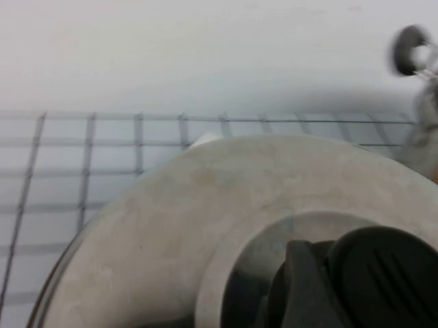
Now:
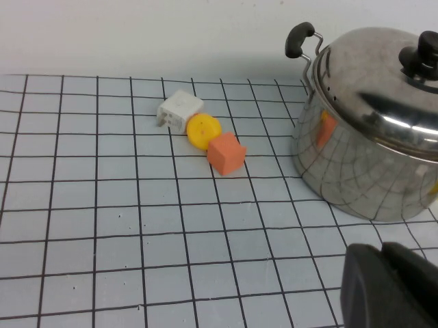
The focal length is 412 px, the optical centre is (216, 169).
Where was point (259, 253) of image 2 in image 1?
out of view
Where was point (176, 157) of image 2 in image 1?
hidden
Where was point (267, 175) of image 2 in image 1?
hidden
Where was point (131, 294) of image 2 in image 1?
out of view
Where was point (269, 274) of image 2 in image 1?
out of view
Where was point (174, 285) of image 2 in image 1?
out of view
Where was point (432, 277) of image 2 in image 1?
on the gripper
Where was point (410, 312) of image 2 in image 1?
on the gripper
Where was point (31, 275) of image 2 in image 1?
out of view
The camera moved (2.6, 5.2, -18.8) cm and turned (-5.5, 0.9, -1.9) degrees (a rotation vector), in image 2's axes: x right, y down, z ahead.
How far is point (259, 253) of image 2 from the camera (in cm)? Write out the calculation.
In image 1: out of view, so can't triangulate
Depth ≈ 46.7 cm
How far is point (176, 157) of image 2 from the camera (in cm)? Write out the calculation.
In image 1: hidden, so can't triangulate
Depth ≈ 54.7 cm
